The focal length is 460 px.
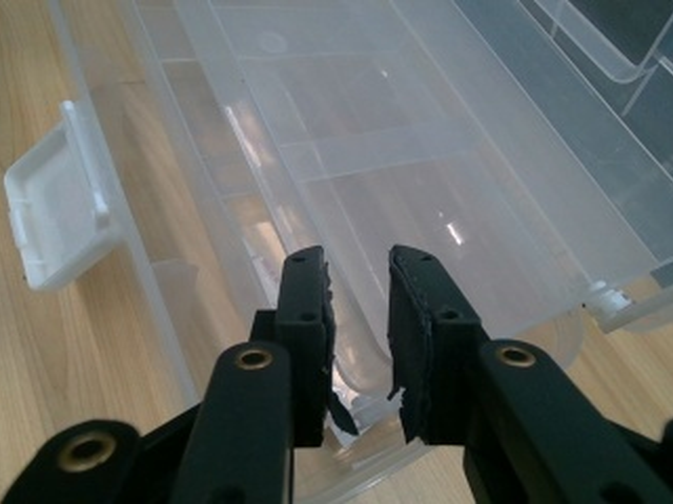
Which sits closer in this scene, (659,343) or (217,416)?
(217,416)

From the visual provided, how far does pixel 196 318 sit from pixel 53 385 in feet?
0.256

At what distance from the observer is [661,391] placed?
36.2 cm

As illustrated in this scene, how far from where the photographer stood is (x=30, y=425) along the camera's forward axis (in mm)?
209

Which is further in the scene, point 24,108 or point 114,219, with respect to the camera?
point 24,108

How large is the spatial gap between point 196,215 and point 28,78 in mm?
157

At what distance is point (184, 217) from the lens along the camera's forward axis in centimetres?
29.6

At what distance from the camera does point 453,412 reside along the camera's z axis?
0.259 feet

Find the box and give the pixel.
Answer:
[360, 404]

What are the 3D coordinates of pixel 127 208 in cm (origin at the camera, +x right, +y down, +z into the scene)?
(-8.2, -1.7, 17.5)

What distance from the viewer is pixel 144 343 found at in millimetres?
247

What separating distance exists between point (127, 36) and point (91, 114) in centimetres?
22.0

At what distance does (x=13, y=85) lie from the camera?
0.304 m

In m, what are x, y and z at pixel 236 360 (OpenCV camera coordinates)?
(-0.015, 0.016, 0.069)

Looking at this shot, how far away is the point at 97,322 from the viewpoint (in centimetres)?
24.4

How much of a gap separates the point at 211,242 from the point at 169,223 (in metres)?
0.029

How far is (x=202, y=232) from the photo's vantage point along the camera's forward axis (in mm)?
295

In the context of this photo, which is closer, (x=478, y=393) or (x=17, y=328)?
(x=478, y=393)
